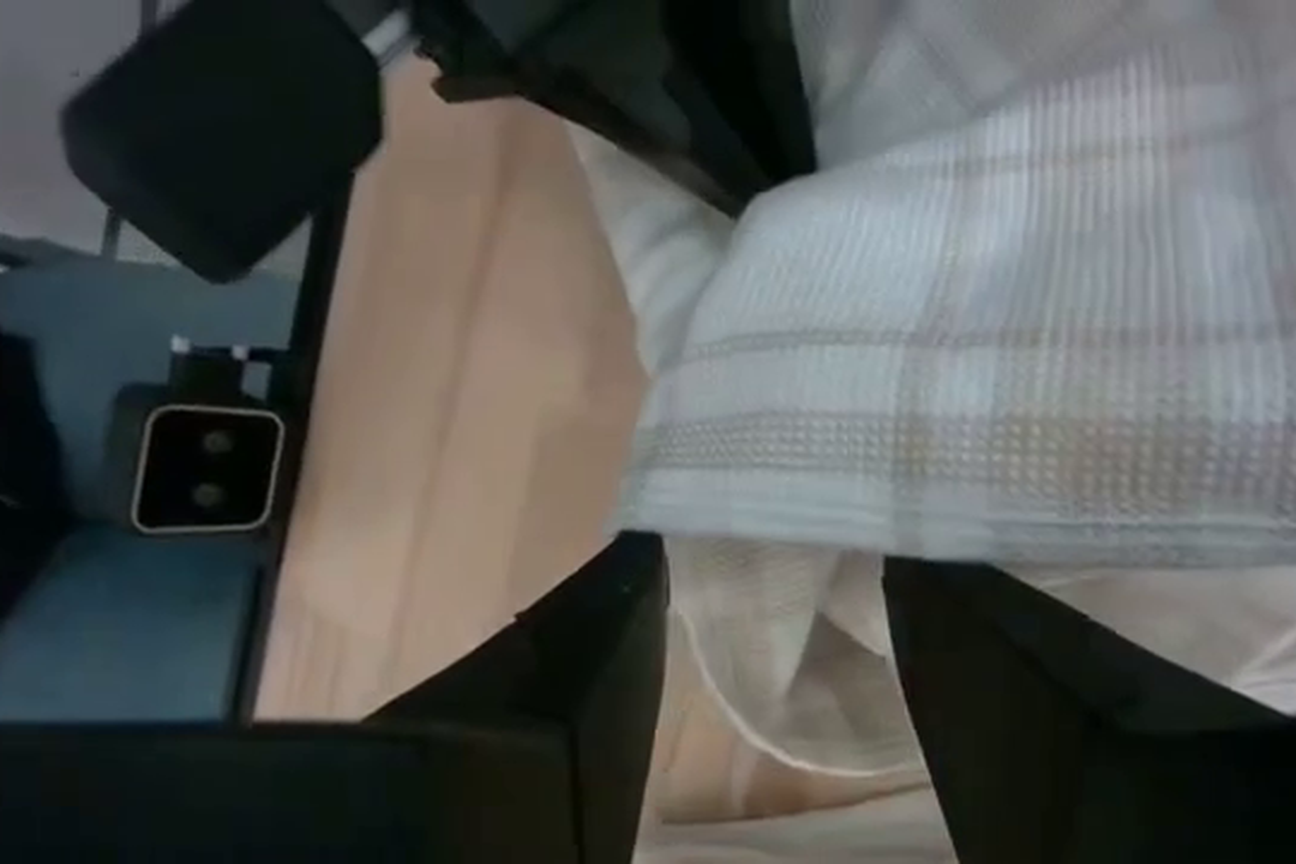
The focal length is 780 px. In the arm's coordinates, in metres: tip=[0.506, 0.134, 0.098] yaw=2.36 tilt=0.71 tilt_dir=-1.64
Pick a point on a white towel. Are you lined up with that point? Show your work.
White towel: pixel (769, 661)
Spot straight below the gripper: (950, 561)
Offset right in the image ~ -0.022 m
Offset up in the image ~ -0.018 m
Image right, in the arm's axes = (cos(yaw), sin(yaw)) = (cos(2.36), sin(2.36)) = (-0.710, 0.704)
Image up, in the arm's axes = (-sin(yaw), cos(yaw)) = (-0.704, -0.710)
Move = offset right * image right + offset up * image up = -0.022 * (-0.710, 0.704) + (-0.018) * (-0.704, -0.710) = (0.028, -0.003) m
Goal = tip + move = (0.506, 0.134) + (0.028, -0.003) = (0.534, 0.131) m
Length of the move = sqrt(0.028**2 + (-0.003)**2) = 0.028 m
Lined up (within 0.02 m)? 0.028 >= 0.02, so no
